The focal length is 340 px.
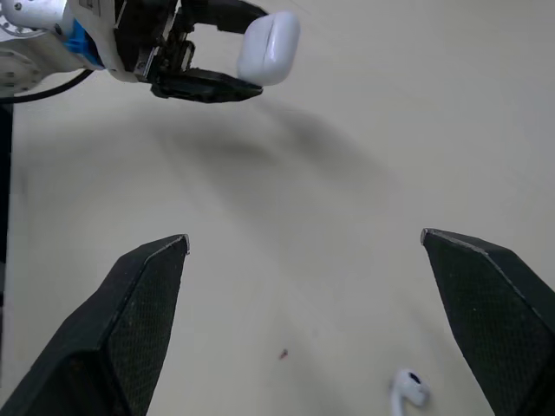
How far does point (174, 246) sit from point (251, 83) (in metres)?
0.182

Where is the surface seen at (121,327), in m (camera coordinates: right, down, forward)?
(-0.029, 0.022, 0.061)

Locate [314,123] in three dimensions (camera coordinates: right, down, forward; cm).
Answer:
(3.3, -8.0, 31.7)

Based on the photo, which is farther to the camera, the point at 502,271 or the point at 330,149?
the point at 330,149

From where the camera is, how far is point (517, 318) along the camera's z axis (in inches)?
2.51

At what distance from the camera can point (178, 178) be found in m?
0.287

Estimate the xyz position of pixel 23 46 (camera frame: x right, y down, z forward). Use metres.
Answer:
(-0.198, -0.127, 0.261)

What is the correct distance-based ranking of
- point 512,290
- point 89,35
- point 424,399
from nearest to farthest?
point 512,290 → point 424,399 → point 89,35

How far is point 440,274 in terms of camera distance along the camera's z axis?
93 mm

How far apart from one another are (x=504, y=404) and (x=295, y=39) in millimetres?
227

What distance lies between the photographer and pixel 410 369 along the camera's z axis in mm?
163

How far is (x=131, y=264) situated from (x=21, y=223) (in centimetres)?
27.3

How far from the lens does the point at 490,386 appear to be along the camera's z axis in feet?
0.238

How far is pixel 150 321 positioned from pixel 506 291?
2.89 inches

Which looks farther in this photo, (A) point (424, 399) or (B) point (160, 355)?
(A) point (424, 399)

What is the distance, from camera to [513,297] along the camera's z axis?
0.065 metres

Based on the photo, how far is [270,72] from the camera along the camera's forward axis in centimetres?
22.8

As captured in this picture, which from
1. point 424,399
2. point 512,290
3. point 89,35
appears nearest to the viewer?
point 512,290

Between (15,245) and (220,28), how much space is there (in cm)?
23.7

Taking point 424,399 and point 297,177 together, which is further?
point 297,177

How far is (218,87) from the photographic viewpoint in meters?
0.245

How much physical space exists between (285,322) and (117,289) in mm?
142

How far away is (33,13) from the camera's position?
248 mm
